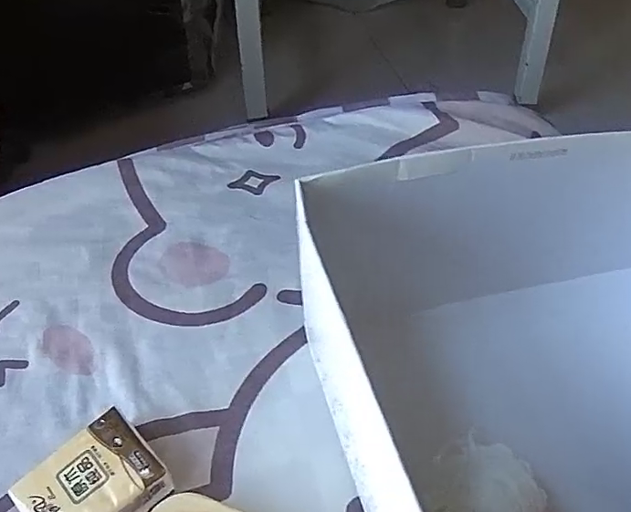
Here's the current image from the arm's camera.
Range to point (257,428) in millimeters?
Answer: Approx. 353 mm
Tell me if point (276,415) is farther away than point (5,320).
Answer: No
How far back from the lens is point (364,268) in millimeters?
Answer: Approx. 362 mm
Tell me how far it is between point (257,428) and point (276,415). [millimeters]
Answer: Approx. 13 mm
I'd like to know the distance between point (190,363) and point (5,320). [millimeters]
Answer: Approx. 144 mm
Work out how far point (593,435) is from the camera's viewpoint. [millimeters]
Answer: Approx. 336 mm
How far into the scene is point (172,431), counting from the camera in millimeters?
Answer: Approx. 354 mm
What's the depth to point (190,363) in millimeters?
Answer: Approx. 386 mm
